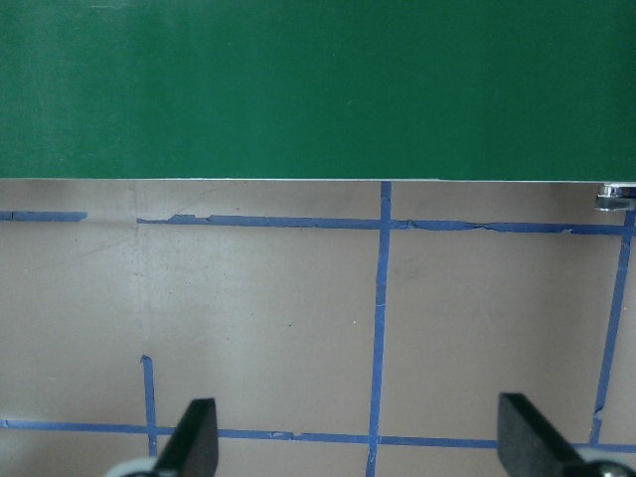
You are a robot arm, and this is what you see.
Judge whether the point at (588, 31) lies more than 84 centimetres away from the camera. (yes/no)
no
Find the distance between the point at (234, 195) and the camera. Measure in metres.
0.457 metres
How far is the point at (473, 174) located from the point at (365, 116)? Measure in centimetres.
9.8 centimetres
